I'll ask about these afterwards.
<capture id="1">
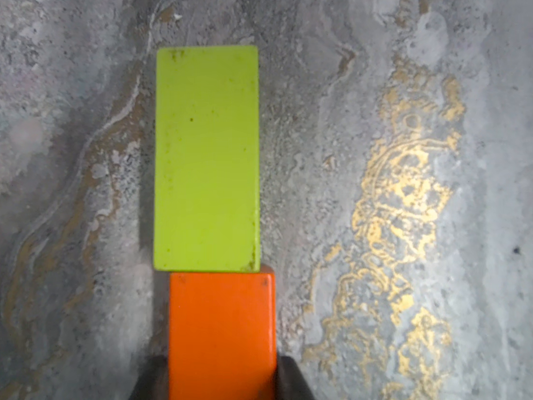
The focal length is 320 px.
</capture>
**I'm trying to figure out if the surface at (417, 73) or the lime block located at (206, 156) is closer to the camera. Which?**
the lime block located at (206, 156)

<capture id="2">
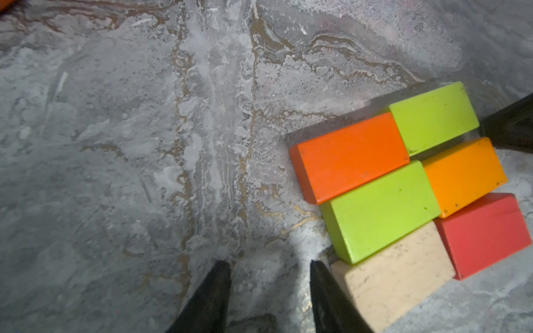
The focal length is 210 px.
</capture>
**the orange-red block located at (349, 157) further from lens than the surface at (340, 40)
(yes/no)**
no

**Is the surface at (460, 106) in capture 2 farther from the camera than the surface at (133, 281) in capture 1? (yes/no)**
yes

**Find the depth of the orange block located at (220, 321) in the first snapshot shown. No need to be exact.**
8 centimetres

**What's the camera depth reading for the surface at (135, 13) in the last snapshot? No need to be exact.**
10 centimetres

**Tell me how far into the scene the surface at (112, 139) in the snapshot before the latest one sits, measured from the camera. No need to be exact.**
10 centimetres

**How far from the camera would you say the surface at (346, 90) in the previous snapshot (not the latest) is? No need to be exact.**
10 centimetres

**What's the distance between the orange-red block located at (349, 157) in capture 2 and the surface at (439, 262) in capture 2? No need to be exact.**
7 centimetres

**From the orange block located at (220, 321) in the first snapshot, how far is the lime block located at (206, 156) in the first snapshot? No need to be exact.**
4 centimetres

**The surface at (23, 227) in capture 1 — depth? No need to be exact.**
9 centimetres

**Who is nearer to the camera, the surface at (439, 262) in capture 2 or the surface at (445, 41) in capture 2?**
the surface at (439, 262) in capture 2

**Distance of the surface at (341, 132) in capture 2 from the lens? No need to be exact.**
10 centimetres

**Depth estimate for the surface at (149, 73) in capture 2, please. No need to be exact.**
10 centimetres

